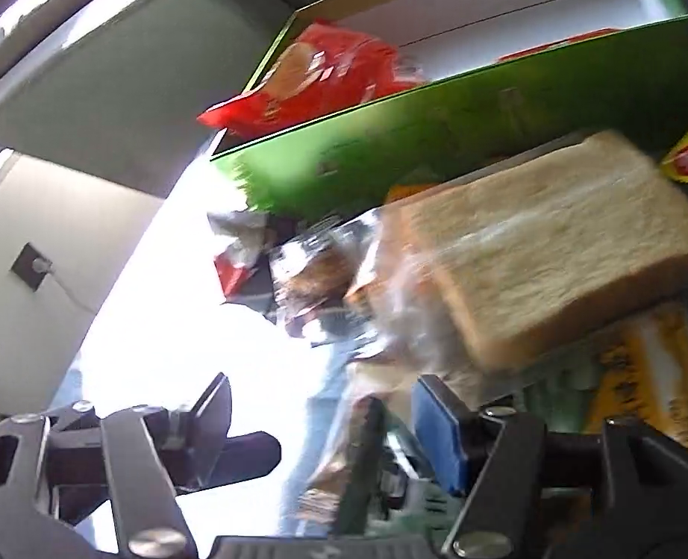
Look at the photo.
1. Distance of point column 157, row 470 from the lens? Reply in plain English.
Seen from the camera, point column 157, row 470 lies at a depth of 75 millimeters.
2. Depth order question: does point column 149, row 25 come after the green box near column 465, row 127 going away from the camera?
Yes
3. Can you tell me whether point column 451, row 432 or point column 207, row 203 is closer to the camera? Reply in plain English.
Comparing how far point column 451, row 432 and point column 207, row 203 are from the camera, the nearer is point column 451, row 432.
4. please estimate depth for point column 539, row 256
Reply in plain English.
Point column 539, row 256 lies at roughly 181 millimeters from the camera.
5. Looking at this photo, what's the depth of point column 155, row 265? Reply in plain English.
The camera is separated from point column 155, row 265 by 411 millimeters.
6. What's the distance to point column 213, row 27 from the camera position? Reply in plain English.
From the lens, point column 213, row 27 is about 575 millimeters away.
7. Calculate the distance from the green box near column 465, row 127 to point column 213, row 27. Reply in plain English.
The green box near column 465, row 127 and point column 213, row 27 are 439 millimeters apart.
